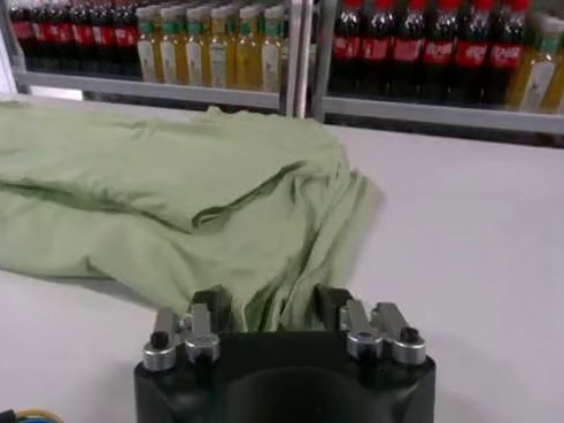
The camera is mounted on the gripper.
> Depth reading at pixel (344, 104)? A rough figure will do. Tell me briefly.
39 inches from the camera.
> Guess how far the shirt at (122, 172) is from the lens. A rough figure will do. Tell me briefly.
The shirt at (122, 172) sits about 15 inches away.
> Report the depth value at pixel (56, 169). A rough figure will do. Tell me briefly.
The camera is 15 inches from pixel (56, 169).
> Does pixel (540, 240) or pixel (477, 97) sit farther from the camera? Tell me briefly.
Pixel (477, 97) is more distant.
